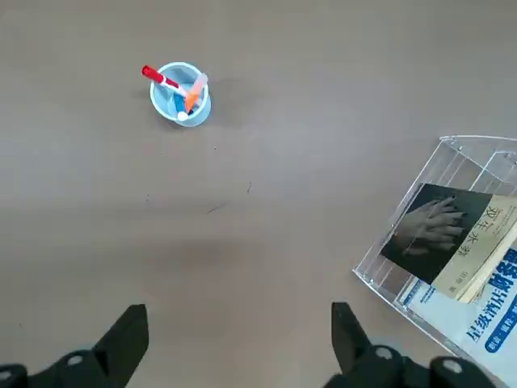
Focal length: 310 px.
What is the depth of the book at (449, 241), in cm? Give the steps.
Physical size ≈ 16.1 cm
Endpoints: (424, 282), (480, 193)
Size in the image = √((480 - 424)² + (282 - 193)²) = 105 px
Distance = focal length · physical size / size in the image = 310 · 16.1 / 105 = 47.5 cm
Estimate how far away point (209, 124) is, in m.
0.59
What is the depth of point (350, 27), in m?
0.58
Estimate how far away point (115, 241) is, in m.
0.60
